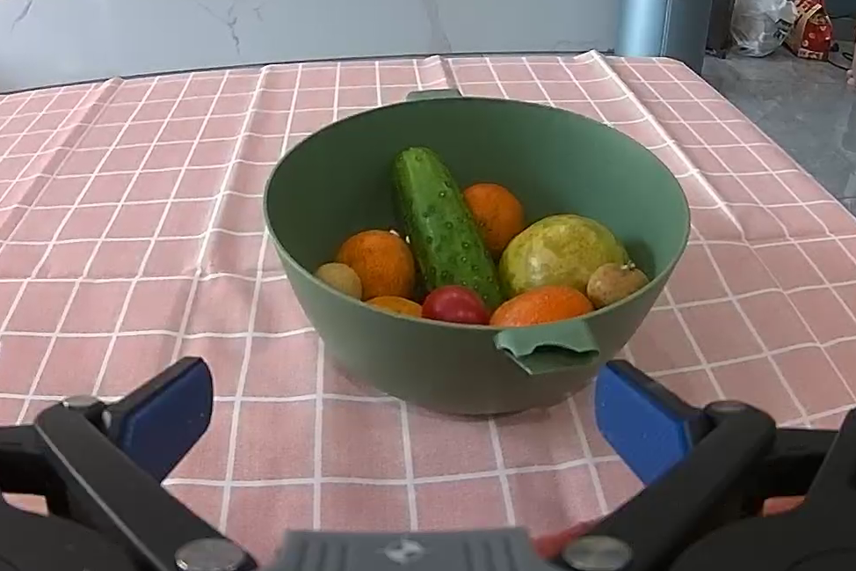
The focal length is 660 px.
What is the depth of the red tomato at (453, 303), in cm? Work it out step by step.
Physical size ≈ 2.5 cm
Endpoints: (424, 301), (484, 306)
Size in pixels = √((484 - 424)² + (306 - 301)²) = 60 px
Distance = focal length · physical size / size in pixels = 660 · 2.5 / 60 = 27.5 cm
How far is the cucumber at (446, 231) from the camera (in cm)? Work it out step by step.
Physical size ≈ 3.3 cm
Endpoints: (411, 247), (474, 219)
Size in pixels = √((474 - 411)² + (247 - 219)²) = 69 px
Distance = focal length · physical size / size in pixels = 660 · 3.3 / 69 = 31.6 cm
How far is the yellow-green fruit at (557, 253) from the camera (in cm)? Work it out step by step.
Physical size ≈ 5.7 cm
Endpoints: (502, 256), (625, 250)
Size in pixels = √((625 - 502)² + (256 - 250)²) = 123 px
Distance = focal length · physical size / size in pixels = 660 · 5.7 / 123 = 30.6 cm
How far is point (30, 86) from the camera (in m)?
1.73
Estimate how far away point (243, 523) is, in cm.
23.2
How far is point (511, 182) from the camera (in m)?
0.38
